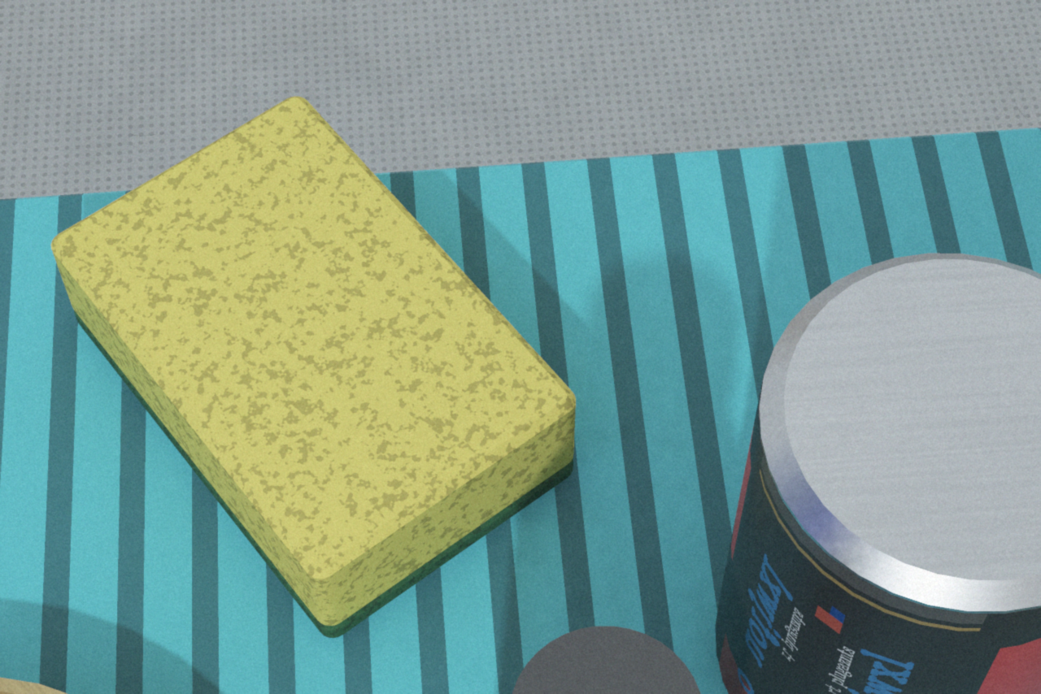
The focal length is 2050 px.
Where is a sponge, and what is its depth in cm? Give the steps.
Location: (318, 362)
Opposite edges: (174, 165), (471, 544)
Size in pixels = sqrt((471 - 174)^2 + (544 - 165)^2) = 482 px
Physical size: about 11.5 cm
Distance = focal length * physical size / size in pixels = 2050 * 11.5 / 482 = 48.9 cm
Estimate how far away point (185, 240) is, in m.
0.478
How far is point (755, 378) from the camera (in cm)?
49.9
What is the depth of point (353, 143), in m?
1.624
